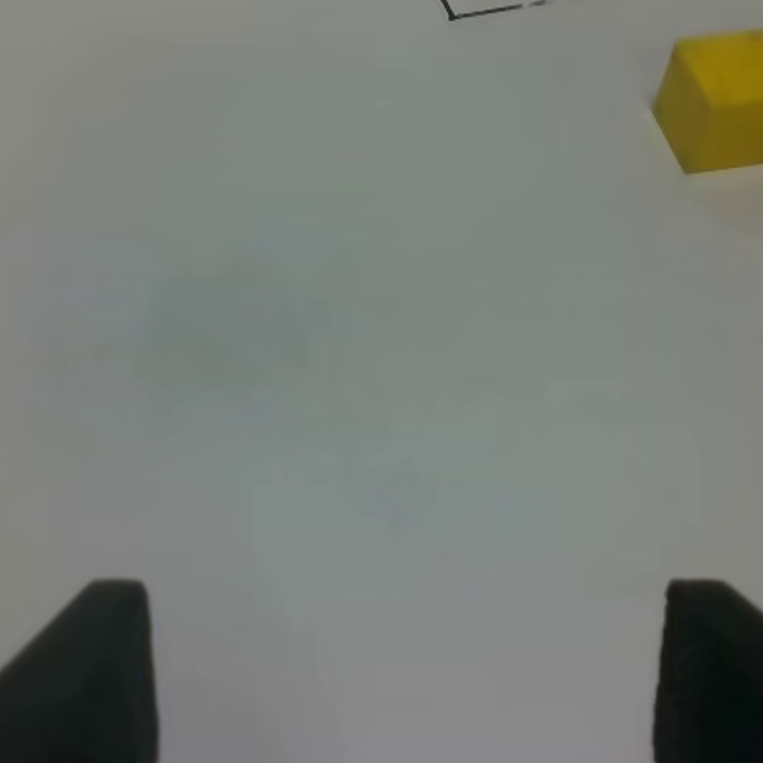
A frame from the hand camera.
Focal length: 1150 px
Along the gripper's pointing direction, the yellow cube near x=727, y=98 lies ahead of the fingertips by 13.8 in.
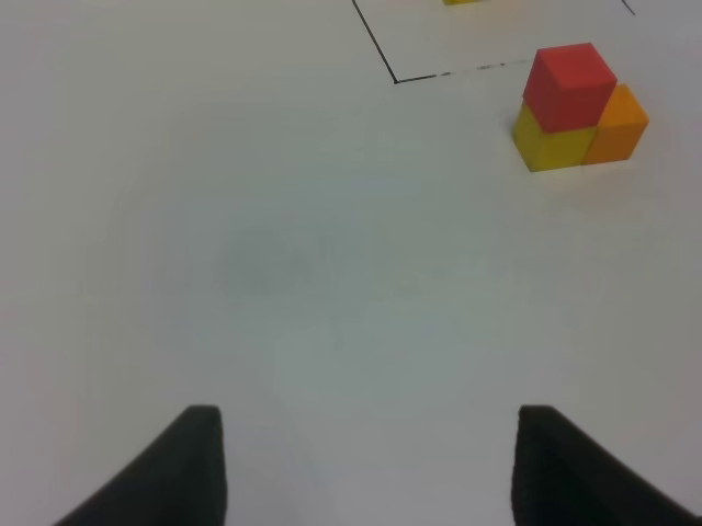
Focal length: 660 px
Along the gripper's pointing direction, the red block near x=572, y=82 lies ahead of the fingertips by 13.0 in.
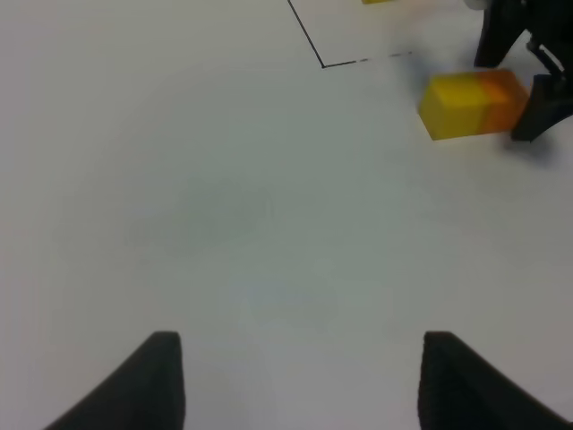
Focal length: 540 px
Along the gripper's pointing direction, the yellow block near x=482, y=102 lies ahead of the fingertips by 13.9 in.
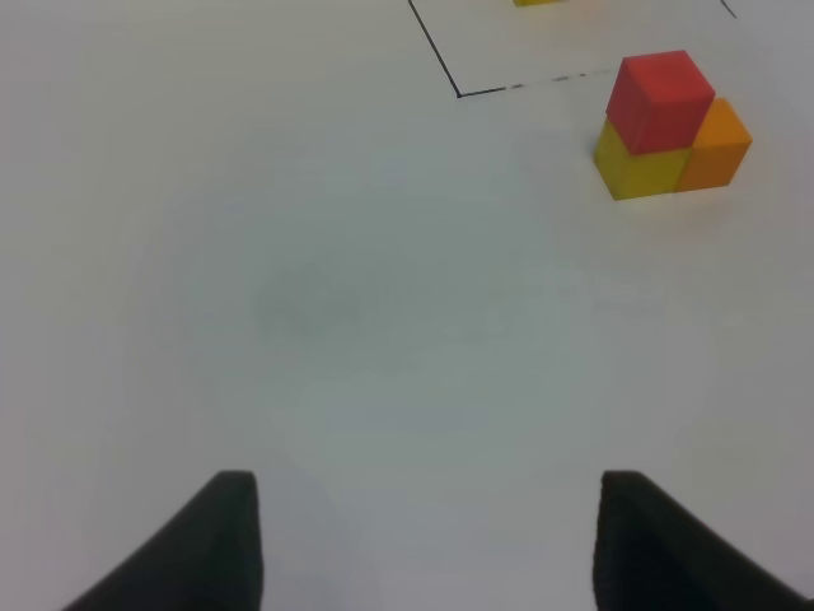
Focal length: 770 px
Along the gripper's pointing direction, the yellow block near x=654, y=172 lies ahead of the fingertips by 13.9 in.
